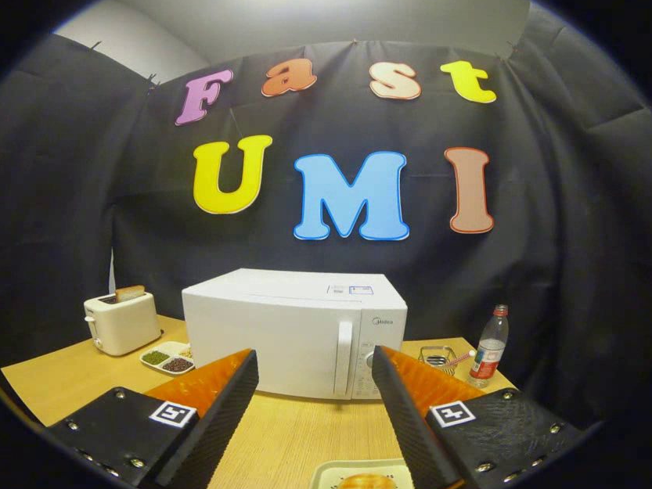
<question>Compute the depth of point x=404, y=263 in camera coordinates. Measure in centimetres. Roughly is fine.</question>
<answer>69 cm</answer>
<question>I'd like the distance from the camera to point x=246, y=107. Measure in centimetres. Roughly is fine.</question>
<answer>80 cm</answer>
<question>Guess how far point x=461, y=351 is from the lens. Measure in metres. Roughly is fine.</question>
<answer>0.57 m</answer>
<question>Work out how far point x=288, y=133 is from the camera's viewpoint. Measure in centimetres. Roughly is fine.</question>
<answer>77 cm</answer>
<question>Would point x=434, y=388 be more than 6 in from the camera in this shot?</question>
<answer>No</answer>
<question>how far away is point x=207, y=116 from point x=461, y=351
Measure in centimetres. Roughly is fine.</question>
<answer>128 cm</answer>
